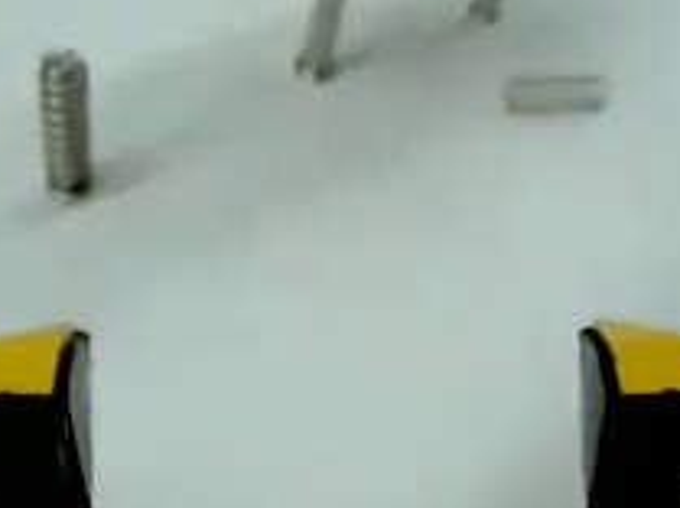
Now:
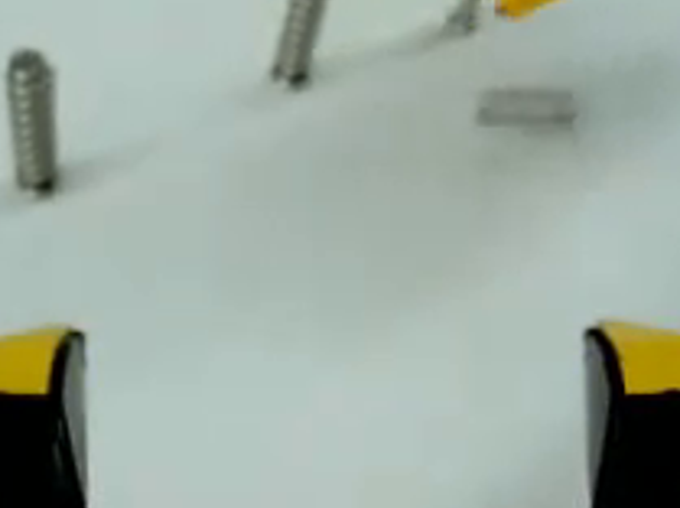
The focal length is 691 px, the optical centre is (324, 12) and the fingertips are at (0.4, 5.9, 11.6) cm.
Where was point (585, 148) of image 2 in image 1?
[611, 134]
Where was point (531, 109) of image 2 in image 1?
[558, 95]
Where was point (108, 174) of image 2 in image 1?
[139, 173]
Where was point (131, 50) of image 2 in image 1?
[155, 45]
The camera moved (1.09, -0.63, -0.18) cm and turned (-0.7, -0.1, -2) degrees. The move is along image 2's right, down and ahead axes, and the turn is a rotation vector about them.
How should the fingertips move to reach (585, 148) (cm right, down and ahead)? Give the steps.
In image 1: (611, 134)
Lens distortion: too large to triangulate
Estimated depth ~ 30.6 cm
Right of the camera ~ 12.4 cm
Down from the camera ~ 6.4 cm
Offset = (right, down, depth) - fingertips = (12.4, 6.4, 30.6) - (0.4, 5.9, 11.6) = (12.0, 0.5, 19.0) cm
Between the fingers? no
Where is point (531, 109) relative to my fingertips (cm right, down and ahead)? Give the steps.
In image 1: (558, 95)
Lens distortion: too large to triangulate
Estimated depth ~ 30.7 cm
Right of the camera ~ 9.6 cm
Down from the camera ~ 4.4 cm
Offset = (right, down, depth) - fingertips = (9.6, 4.4, 30.7) - (0.4, 5.9, 11.6) = (9.2, -1.5, 19.1) cm
Between the fingers? no
